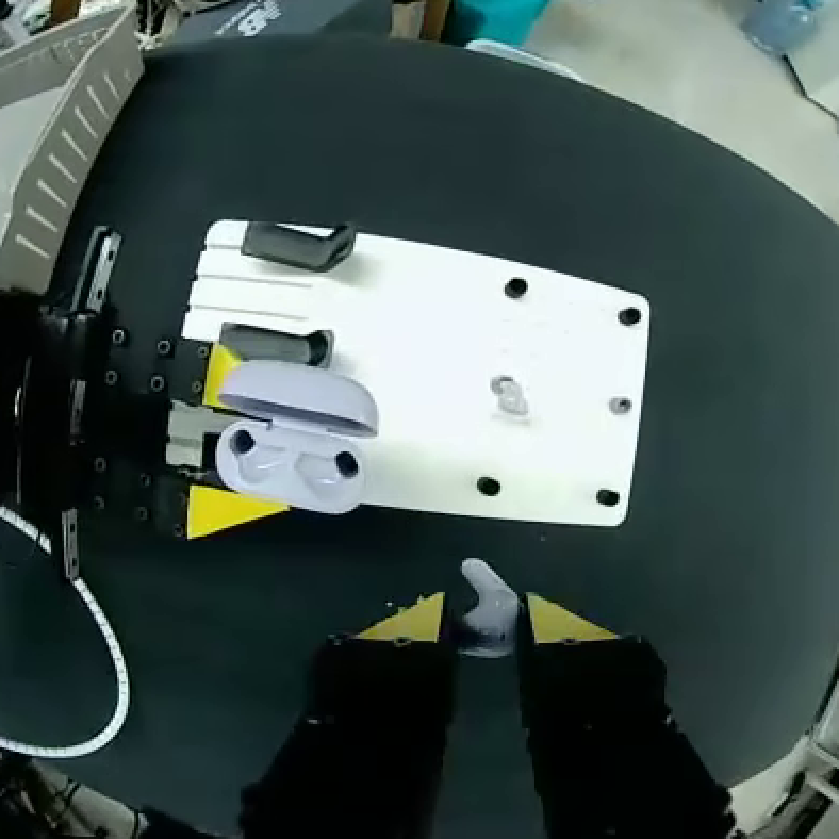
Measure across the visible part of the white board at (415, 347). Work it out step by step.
Real size: about 15.8 cm
Endpoints: (395, 505), (429, 245)
Apparent size = sqrt((429 - 395)^2 + (505 - 245)^2) = 262 px
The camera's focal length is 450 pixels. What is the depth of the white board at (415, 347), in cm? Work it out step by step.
Distance = focal length * real size / apparent size = 450 * 15.8 / 262 = 27.1 cm
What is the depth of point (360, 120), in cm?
25.1
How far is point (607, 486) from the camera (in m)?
0.288
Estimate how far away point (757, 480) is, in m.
0.330
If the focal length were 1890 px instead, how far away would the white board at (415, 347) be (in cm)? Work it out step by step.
Distance = focal length * real size / apparent size = 1890 * 15.8 / 262 = 114.0 cm
